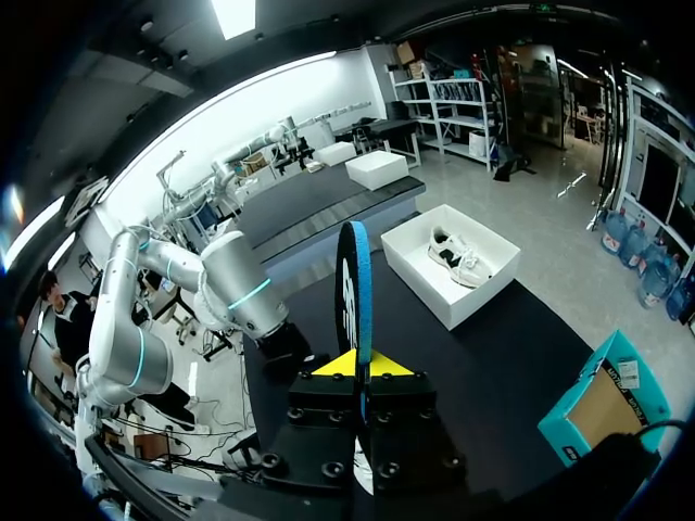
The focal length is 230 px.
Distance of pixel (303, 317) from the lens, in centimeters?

81.6 cm.

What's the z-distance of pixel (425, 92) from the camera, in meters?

3.471 m.

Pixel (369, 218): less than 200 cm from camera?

Yes.

